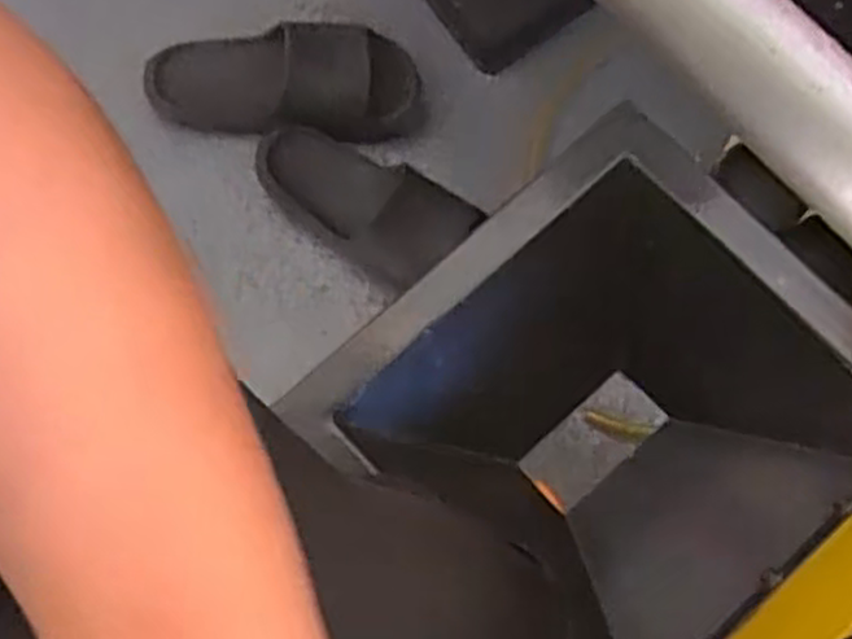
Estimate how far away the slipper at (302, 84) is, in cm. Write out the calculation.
Edges: (144, 73), (423, 88)
True size parallel to the image plane ≈ 28.2 cm
Apparent size = sqrt((423 - 144)^2 + (88 - 73)^2) = 279 px
Focal length ≈ 940 px
Distance from the camera = focal length * true size / apparent size = 940 * 28.2 / 279 = 95.0 cm
